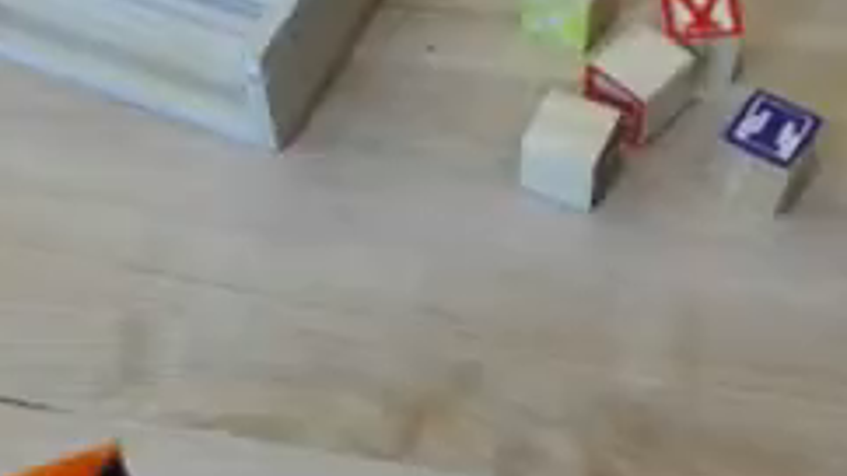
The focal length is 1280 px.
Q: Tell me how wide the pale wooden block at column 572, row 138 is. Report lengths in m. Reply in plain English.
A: Around 0.037 meters across.
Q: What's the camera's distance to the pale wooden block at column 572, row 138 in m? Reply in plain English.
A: Close to 0.482 meters.
